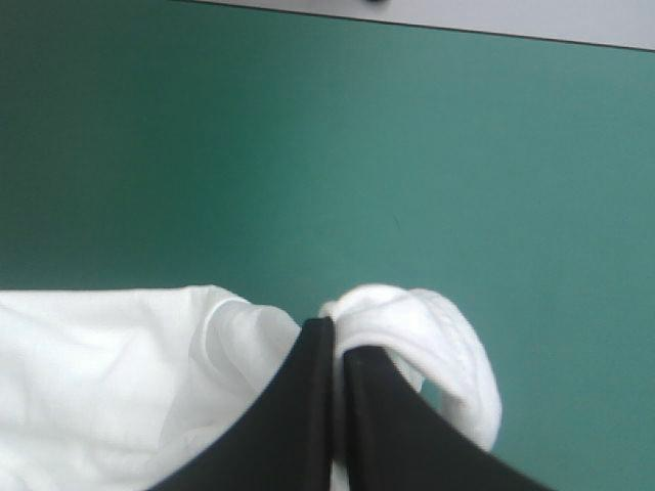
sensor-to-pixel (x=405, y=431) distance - 2.9 inches.
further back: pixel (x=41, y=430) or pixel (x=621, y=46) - Pixel (x=621, y=46).
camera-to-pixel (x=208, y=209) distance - 11.8 inches.
